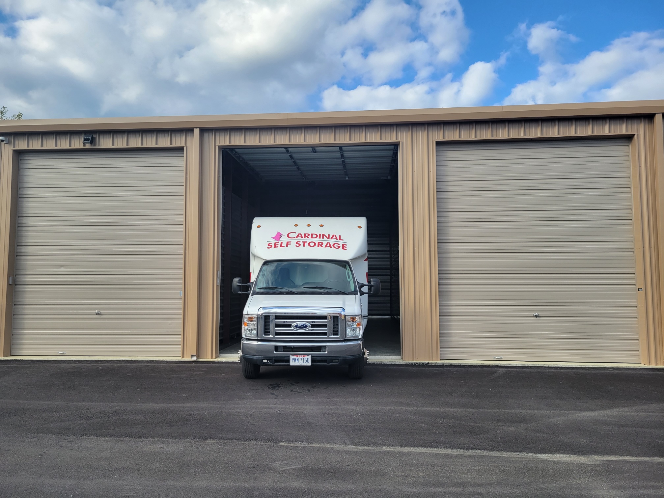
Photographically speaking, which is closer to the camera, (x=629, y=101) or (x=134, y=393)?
(x=134, y=393)

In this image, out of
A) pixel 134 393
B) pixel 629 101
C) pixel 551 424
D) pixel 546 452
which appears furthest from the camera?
pixel 629 101

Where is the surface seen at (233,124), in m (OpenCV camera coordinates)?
(-2.15, -2.70, 10.26)

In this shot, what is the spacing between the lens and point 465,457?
452 cm

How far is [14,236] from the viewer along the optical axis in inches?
423

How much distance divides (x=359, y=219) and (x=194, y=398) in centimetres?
545

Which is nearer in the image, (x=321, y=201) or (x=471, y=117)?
(x=471, y=117)

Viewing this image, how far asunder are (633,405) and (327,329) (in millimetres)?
4407

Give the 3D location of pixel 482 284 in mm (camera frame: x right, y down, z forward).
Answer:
(3175, 749, 9977)

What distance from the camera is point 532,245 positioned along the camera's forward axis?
9977 millimetres

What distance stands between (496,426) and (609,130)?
735cm

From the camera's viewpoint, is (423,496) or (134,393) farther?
(134,393)

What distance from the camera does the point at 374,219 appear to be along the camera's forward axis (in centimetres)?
1828

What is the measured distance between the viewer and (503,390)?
732 cm

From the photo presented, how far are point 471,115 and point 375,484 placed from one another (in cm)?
807

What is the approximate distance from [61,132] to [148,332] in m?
4.98

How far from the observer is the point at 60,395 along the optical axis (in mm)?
7047

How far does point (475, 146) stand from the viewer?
33.6 ft

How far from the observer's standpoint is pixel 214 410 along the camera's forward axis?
242 inches

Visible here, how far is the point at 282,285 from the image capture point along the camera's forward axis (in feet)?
27.3

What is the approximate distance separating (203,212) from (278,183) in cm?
659

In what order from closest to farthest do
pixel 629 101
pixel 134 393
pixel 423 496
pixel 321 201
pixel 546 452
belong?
pixel 423 496
pixel 546 452
pixel 134 393
pixel 629 101
pixel 321 201

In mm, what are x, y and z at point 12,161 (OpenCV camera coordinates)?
(-7265, -1978, 10703)
